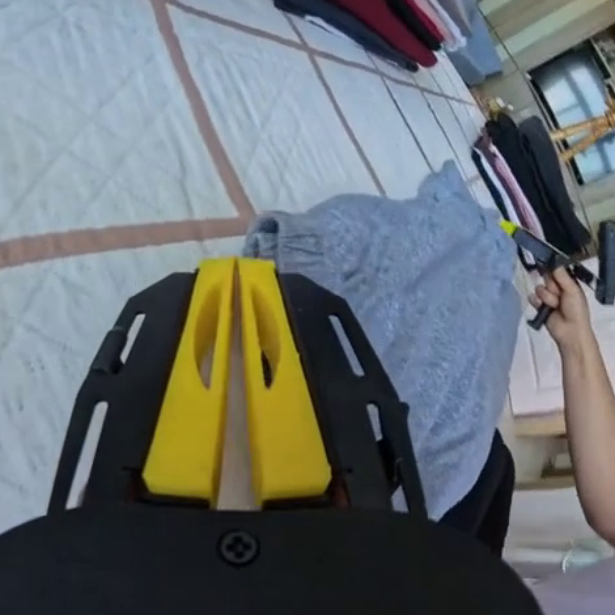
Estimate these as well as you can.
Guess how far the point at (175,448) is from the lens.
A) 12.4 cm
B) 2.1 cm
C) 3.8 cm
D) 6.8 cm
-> D)
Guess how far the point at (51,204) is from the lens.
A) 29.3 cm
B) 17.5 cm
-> B)
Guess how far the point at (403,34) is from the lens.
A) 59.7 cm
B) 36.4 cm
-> A)
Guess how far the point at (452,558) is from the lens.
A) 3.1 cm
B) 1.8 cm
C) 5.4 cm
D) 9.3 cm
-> C)
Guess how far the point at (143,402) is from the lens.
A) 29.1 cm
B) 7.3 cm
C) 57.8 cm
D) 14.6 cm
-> B)
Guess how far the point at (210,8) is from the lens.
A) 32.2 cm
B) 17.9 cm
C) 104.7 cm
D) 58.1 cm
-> A)
